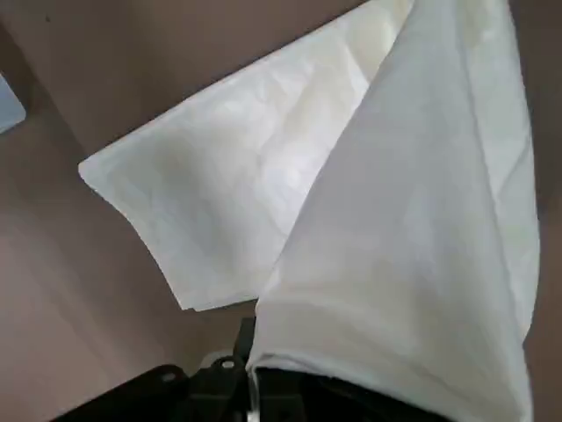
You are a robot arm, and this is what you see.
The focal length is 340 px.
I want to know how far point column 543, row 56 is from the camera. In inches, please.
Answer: 10 inches
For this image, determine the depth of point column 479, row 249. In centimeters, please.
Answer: 13 centimeters
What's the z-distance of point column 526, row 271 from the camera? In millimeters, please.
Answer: 299 millimeters
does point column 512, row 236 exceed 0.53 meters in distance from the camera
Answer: No
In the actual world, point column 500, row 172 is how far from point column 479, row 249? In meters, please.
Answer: 0.18 meters
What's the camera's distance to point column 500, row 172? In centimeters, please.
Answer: 27 centimeters
